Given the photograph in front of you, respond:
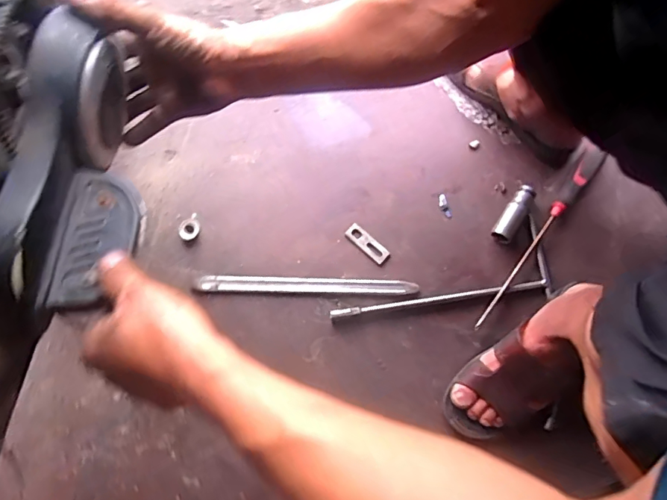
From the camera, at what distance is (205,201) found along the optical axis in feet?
2.162

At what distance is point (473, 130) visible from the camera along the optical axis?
0.681 m

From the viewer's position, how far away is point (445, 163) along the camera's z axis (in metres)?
0.671

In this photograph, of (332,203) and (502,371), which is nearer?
(502,371)

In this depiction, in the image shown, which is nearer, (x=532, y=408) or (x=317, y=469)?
(x=317, y=469)

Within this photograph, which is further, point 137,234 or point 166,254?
point 166,254

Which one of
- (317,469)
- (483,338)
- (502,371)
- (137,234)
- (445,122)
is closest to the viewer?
(317,469)

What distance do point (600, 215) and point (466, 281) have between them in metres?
0.204

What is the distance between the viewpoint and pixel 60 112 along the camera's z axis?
0.357 m

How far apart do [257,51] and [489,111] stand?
0.411m

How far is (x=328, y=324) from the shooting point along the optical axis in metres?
0.620

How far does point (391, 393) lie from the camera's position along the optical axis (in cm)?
60.8

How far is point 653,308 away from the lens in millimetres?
244

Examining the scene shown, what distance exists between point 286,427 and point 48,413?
1.644 feet

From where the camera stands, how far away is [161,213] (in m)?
0.652

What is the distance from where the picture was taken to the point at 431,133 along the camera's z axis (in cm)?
68.1

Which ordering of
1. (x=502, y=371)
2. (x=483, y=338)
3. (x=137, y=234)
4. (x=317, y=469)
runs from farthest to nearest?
(x=483, y=338), (x=502, y=371), (x=137, y=234), (x=317, y=469)

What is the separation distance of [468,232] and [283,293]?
26.0cm

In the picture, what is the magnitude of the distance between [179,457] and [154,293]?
372 millimetres

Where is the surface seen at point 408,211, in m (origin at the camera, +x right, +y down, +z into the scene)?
(0.101, -0.052, 0.651)

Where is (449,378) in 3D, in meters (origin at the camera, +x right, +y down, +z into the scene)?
(0.145, 0.161, 0.607)

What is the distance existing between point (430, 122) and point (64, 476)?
650 mm

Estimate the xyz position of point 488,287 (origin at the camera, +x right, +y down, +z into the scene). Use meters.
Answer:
(0.200, 0.049, 0.626)
